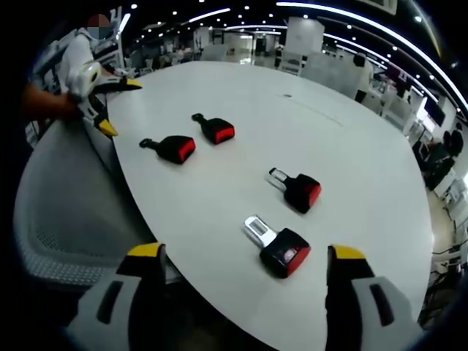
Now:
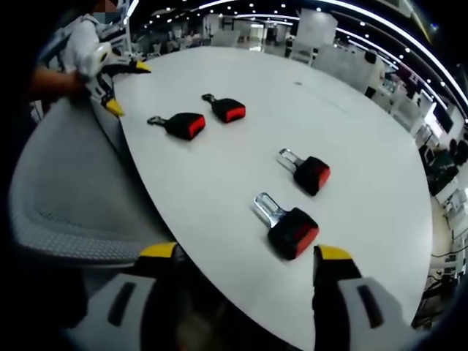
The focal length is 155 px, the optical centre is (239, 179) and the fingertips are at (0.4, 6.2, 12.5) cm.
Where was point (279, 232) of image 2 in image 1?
[270, 252]
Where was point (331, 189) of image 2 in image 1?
[323, 205]
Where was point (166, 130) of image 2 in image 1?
[157, 153]
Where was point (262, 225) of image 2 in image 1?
[254, 246]
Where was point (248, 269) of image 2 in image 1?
[243, 288]
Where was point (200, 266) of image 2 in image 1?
[197, 287]
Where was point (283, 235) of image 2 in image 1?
[275, 255]
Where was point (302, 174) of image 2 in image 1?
[292, 193]
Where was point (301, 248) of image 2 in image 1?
[293, 267]
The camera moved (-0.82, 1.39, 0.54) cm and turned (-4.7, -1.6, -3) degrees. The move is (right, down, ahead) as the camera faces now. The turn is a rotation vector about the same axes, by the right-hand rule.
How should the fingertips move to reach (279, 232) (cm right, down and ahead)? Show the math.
Match in image 1: (270, 252)
Lens distortion: small
Without the rotation = (270, 252) rotated by (4.7, 1.6, 3) degrees = (270, 239)
Shift in x = 270 - 279 = -9 px, too small to triangulate
Depth ≈ 15.7 cm
Right of the camera ≈ 4.3 cm
Down from the camera ≈ 5.8 cm
Offset = (right, down, depth) - fingertips = (4.3, 5.8, 15.7) - (0.4, 6.2, 12.5) = (3.9, -0.4, 3.2) cm
Between the fingers? no
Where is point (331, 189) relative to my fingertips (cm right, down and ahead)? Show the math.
Match in image 1: (323, 205)
Lens distortion: too large to triangulate
Depth ≈ 21.7 cm
Right of the camera ≈ 14.8 cm
Down from the camera ≈ 1.7 cm
Offset = (right, down, depth) - fingertips = (14.8, 1.7, 21.7) - (0.4, 6.2, 12.5) = (14.4, -4.5, 9.2) cm
Between the fingers? no
